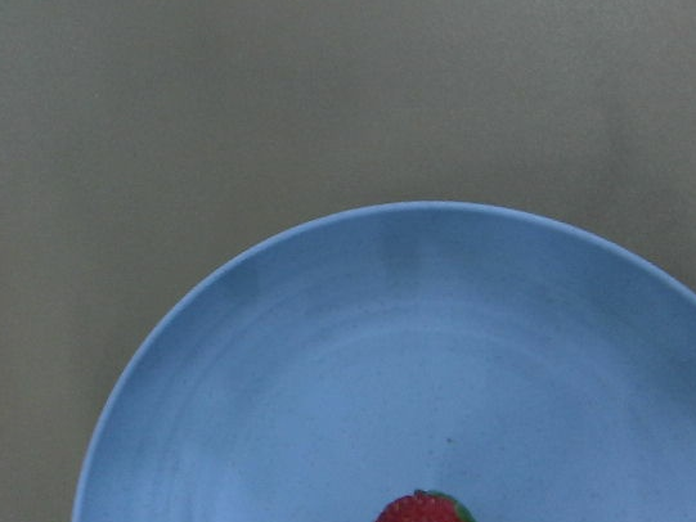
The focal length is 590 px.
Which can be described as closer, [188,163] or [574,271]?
[574,271]

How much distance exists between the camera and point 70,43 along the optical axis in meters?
0.241

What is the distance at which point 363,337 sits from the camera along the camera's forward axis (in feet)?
0.659

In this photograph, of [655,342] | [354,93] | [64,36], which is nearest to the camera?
[655,342]

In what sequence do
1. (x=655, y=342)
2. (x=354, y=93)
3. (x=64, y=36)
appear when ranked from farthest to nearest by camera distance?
1. (x=64, y=36)
2. (x=354, y=93)
3. (x=655, y=342)

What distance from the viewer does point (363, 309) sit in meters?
0.199

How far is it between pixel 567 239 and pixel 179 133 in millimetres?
146

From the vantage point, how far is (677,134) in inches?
7.63

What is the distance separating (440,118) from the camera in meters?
0.209

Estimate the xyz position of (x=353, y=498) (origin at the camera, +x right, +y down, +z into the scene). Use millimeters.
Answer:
(2, 79, 197)

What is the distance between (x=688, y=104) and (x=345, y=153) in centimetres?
11.4

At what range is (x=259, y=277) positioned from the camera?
0.620 ft

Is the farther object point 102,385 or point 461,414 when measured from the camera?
point 102,385

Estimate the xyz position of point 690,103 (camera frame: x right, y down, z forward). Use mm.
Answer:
(111, -51, 194)

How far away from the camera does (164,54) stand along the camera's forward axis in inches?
9.14

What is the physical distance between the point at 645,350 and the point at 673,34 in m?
0.105

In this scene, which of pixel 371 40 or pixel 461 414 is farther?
pixel 371 40

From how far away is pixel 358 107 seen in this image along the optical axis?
0.215 meters

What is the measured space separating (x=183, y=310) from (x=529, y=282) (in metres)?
0.108

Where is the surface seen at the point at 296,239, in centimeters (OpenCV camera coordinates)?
(-1.6, -0.7, 18.4)

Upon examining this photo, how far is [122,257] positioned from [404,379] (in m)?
0.117

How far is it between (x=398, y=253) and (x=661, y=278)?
7.4 centimetres

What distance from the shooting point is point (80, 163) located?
0.235 meters
